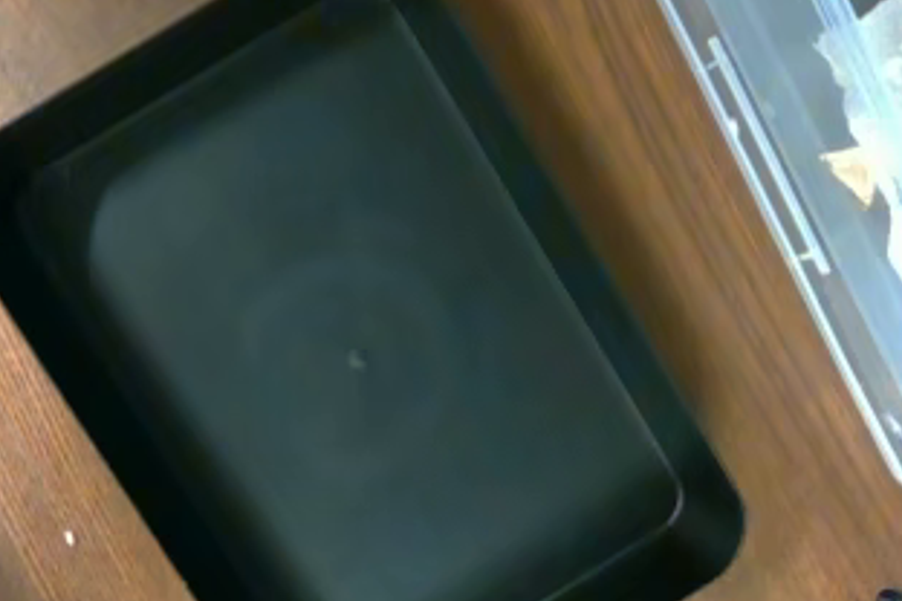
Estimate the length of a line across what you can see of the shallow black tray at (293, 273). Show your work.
True span ≈ 19.6 cm
Opposite edges: (132, 492), (571, 225)
Span in the image = √((571 − 132)² + (492 − 225)²) = 514 px
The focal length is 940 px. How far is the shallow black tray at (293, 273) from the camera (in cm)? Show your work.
Depth = focal length × true span ÷ span in the image = 940 × 19.6 ÷ 514 = 35.8 cm
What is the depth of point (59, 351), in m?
0.352
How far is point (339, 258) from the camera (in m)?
0.367
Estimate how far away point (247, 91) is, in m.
0.360
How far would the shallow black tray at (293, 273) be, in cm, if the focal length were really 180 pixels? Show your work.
Depth = focal length × true span ÷ span in the image = 180 × 19.6 ÷ 514 = 6.9 cm
